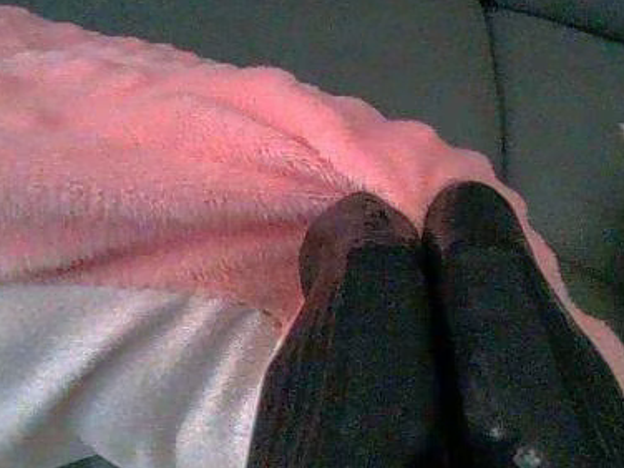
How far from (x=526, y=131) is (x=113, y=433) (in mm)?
334

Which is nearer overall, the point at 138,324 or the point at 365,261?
the point at 365,261

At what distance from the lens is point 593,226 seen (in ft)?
1.164

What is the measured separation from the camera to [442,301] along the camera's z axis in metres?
0.070

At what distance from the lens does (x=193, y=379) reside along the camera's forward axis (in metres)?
0.125

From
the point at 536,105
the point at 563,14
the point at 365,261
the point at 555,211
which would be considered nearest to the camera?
the point at 365,261

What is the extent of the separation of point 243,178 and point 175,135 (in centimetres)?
1.7

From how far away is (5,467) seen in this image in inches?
6.38

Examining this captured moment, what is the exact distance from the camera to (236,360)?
0.121 metres

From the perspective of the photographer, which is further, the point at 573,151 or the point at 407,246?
the point at 573,151

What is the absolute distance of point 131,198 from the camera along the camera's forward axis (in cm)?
11.6

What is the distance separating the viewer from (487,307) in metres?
0.066

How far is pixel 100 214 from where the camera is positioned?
0.385ft

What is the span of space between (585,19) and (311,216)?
0.493m

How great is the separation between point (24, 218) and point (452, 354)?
85 millimetres

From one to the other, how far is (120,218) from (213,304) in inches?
0.86

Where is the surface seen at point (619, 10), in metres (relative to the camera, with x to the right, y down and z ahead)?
(0.248, -0.179, 0.506)

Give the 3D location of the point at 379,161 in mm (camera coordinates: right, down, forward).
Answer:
(11, -12, 110)

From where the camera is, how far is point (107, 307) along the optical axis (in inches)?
4.95

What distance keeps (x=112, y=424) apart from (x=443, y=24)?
1.306ft

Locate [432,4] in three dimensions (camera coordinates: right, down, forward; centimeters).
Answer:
(9.0, -17.1, 47.8)

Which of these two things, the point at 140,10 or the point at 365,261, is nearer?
the point at 365,261

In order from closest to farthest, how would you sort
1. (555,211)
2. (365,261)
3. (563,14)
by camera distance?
1. (365,261)
2. (555,211)
3. (563,14)
